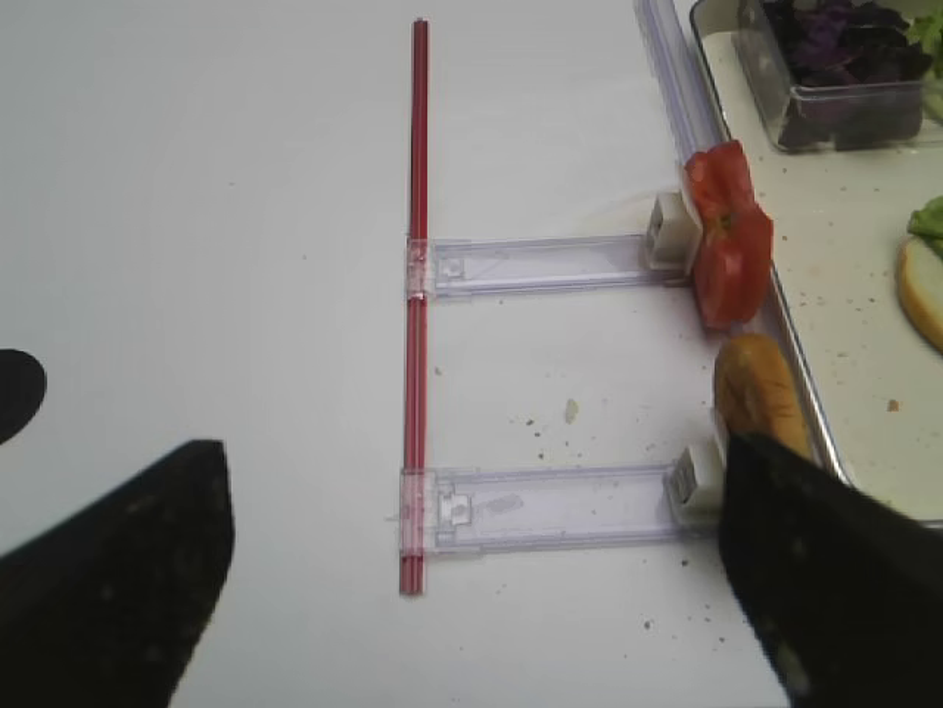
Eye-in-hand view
To be level with the slice located at column 918, row 264, the gripper must still advance 0.25 meters.
Measured against the claw, the slice located at column 918, row 264 lies right.
